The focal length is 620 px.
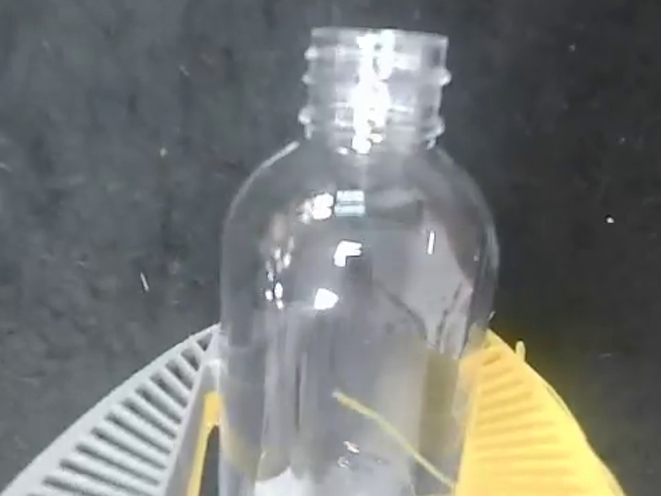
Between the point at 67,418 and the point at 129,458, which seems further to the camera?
the point at 67,418

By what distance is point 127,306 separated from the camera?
118 mm

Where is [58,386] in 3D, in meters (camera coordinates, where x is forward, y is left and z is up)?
(0.124, 0.056, -0.028)

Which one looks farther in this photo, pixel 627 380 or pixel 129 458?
pixel 627 380

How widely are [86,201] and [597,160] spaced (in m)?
0.09

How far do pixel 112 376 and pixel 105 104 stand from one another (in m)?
0.05

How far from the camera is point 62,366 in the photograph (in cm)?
12.3

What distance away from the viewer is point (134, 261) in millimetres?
114

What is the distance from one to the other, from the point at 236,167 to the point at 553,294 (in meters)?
0.06

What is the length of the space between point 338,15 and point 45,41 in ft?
0.16

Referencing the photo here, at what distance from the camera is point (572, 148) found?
0.11 metres

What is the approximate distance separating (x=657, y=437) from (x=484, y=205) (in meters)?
0.06

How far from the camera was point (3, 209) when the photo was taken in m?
0.11

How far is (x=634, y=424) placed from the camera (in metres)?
0.13

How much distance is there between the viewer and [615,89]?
103 mm

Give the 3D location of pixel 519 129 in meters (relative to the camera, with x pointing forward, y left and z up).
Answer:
(0.106, -0.031, 0.020)

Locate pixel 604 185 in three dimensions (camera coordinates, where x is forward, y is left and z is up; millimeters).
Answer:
(109, -47, 11)

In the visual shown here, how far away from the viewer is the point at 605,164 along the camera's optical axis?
4.24 inches

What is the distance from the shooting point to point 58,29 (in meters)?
0.10

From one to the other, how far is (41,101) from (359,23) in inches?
2.15
